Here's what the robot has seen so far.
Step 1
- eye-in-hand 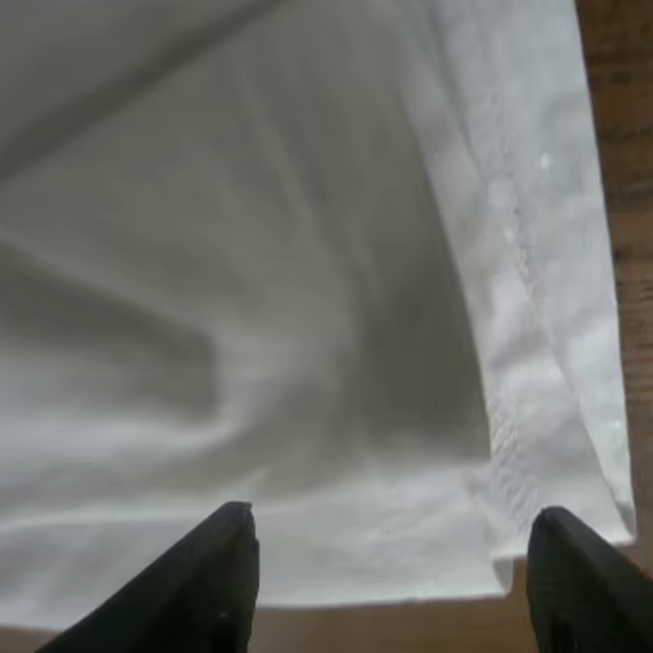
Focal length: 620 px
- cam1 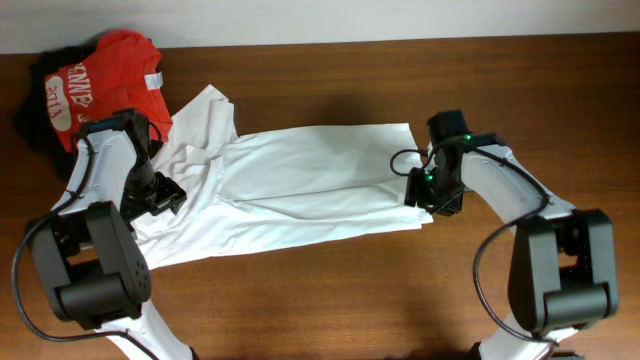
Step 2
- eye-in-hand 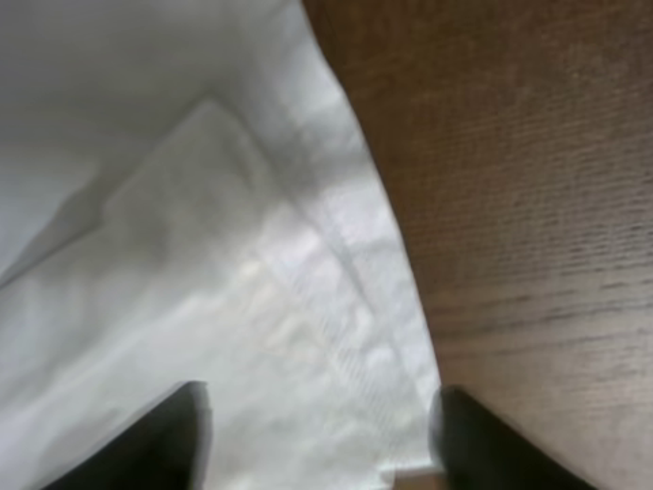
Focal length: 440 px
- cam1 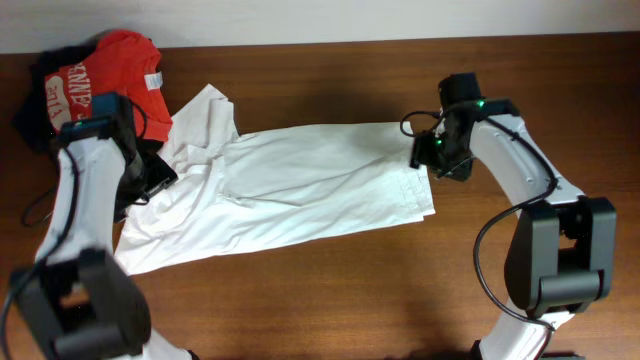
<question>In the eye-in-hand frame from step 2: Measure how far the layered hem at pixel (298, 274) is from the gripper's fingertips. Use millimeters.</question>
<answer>Approx. 71 millimetres.</answer>
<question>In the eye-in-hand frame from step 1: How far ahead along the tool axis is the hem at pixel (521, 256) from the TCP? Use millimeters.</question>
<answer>Approx. 21 millimetres.</answer>
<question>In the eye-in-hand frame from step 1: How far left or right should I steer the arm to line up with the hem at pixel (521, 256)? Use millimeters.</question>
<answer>Right 21 millimetres.</answer>
